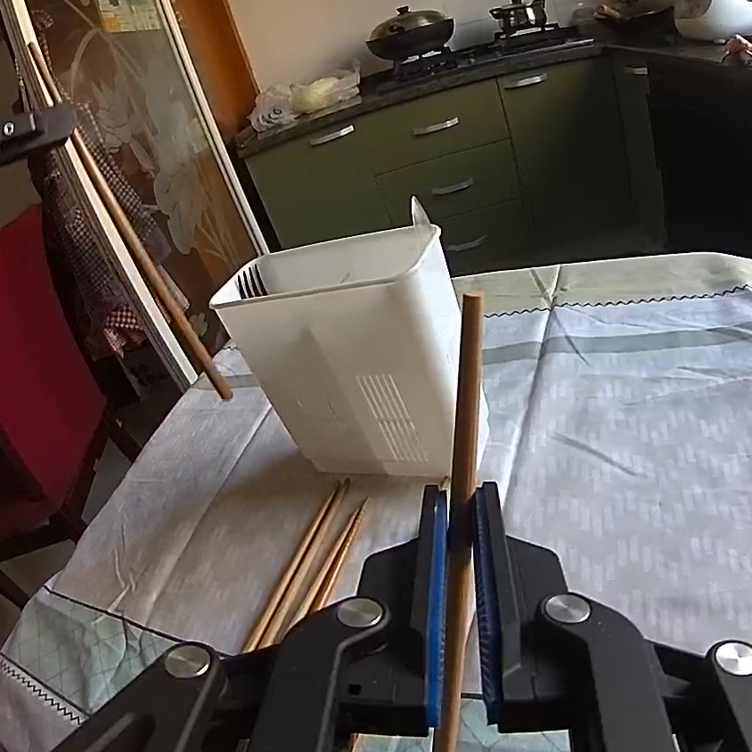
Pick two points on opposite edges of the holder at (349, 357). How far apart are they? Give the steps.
Physical size ≈ 16.7 cm
Opposite edges: (316, 243), (397, 477)
Size in pixels = √((397 - 316)² + (477 - 243)²) = 248 px
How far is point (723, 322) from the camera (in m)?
0.415
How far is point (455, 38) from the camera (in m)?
1.922
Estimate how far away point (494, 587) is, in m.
0.086
